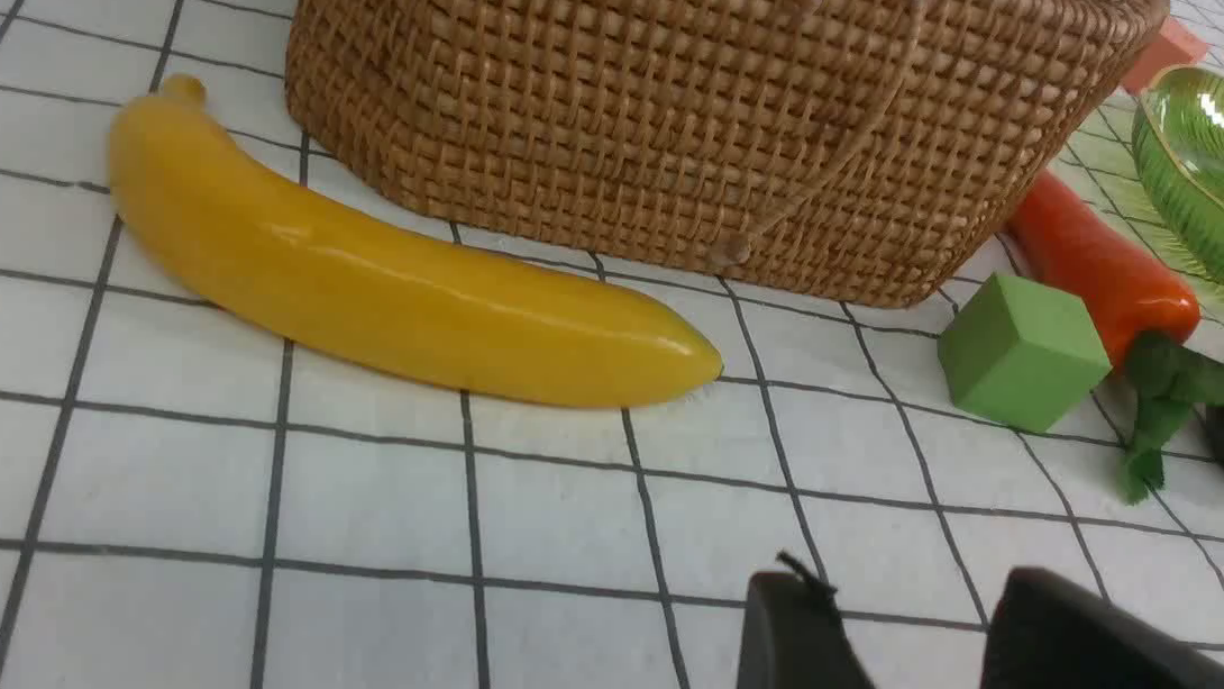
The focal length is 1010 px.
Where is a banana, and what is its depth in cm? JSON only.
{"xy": [447, 315], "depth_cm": 25.1}
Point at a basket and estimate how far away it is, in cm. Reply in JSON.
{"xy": [782, 129], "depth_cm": 30.4}
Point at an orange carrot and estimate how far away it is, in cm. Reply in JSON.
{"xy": [1086, 261], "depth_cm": 37.6}
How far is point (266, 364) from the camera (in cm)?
25.7
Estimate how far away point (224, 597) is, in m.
0.21
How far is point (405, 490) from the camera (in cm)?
24.3
